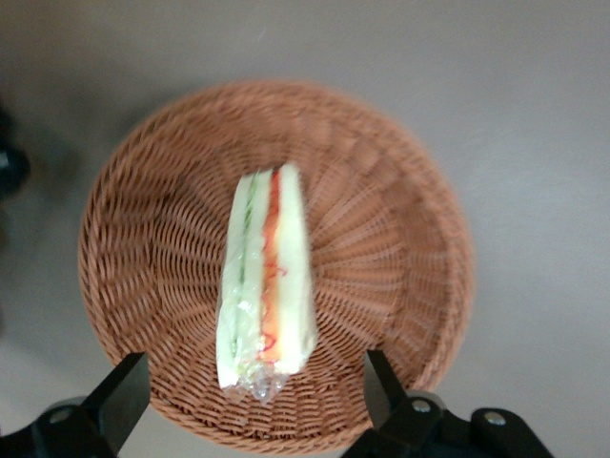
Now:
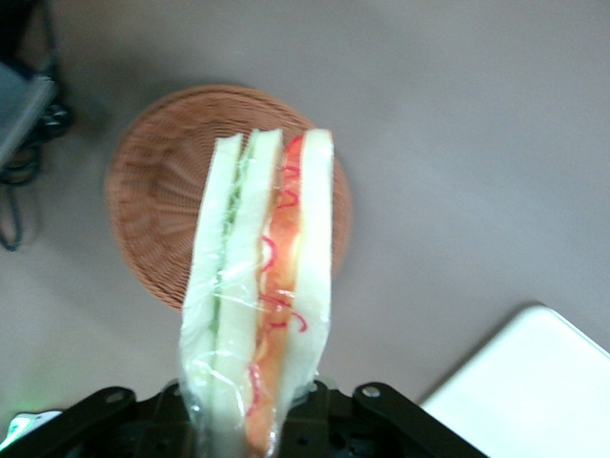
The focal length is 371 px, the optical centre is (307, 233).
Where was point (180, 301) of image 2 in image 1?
[209, 422]
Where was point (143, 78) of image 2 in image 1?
[121, 94]
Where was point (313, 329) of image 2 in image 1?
moved
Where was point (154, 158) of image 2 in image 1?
[149, 210]
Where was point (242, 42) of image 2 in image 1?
[265, 18]
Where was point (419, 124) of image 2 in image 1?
[555, 110]
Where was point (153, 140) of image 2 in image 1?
[144, 184]
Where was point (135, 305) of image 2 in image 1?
[144, 421]
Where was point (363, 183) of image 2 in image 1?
[470, 211]
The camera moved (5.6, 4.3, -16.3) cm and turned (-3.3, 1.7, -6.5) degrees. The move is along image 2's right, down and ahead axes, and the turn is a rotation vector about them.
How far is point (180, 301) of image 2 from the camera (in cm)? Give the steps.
Match in image 1: (209, 422)
Lens distortion: small
Without the rotation = (209, 422) rotated by (3.3, -1.7, 6.5) degrees = (181, 385)
Parallax in y = 385 - 301 = 84 px
Pixels from centre = 385 - 233 = 152 px
Depth = (focal length * move down - pixels from centre * move ahead) / parallax = (371 * 4.3 - 152 * (-16.3)) / 84 = (1595.3 - (-2477.6)) / 84 = 4072.9 / 84 = 48.5 cm
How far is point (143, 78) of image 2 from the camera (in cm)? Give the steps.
Match in image 1: (121, 94)
Lens distortion: small
Without the rotation = (121, 94) rotated by (3.3, -1.7, 6.5) degrees = (121, 45)
Parallax in y = 45 - 78 = -33 px
Pixels from centre = 45 - 233 = -188 px
Depth = (focal length * move down - pixels from centre * move ahead) / parallax = (371 * 4.3 - (-188) * (-16.3)) / (-33) = (1595.3 - 3064.4) / (-33) = -1469.1 / (-33) = 44.5 cm
